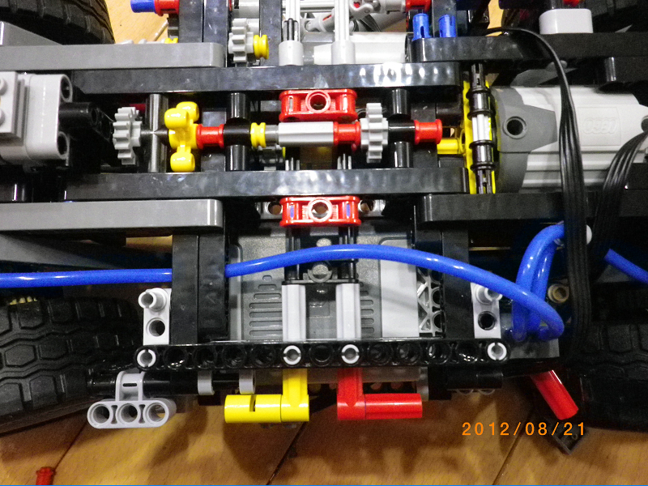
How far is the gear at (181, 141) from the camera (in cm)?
15.7
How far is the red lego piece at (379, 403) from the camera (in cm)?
15.4
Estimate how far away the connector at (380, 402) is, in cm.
15.4
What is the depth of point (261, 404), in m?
0.145
